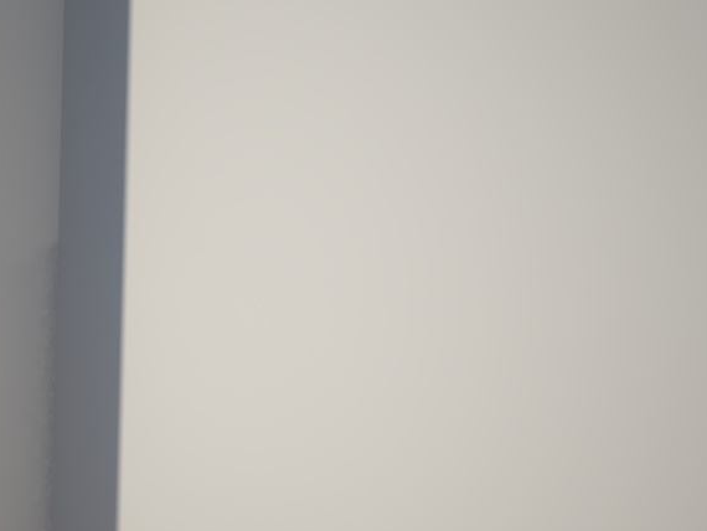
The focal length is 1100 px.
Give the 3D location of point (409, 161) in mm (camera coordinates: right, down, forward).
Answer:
(76, -141, 1558)

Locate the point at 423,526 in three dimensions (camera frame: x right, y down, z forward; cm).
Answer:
(10, 35, 148)

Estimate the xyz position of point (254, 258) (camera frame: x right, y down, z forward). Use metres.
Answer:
(-0.15, -0.01, 1.64)

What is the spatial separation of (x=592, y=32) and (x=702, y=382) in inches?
18.3

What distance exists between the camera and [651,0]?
1453 millimetres

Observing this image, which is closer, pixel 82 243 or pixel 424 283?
pixel 424 283

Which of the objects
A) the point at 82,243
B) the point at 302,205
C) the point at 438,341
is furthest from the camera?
the point at 82,243

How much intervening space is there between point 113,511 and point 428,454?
1.76 ft

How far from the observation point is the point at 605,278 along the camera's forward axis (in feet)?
4.69

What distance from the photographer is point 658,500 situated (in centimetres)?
137

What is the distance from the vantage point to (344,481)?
154 cm

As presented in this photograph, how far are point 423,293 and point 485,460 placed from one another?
242mm

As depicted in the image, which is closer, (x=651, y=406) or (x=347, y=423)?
(x=651, y=406)

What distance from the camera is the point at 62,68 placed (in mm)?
1832

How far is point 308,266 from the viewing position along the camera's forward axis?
160cm

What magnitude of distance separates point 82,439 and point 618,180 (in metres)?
0.91

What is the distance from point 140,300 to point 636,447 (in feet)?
2.55

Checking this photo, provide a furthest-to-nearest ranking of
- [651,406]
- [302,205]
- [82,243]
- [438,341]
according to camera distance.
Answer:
[82,243] > [302,205] > [438,341] > [651,406]

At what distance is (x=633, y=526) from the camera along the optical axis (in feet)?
4.51

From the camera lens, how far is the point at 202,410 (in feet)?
5.40

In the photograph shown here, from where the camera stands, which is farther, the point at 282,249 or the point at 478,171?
the point at 282,249

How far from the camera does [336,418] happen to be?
1.55m

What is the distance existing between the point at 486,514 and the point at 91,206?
806 mm
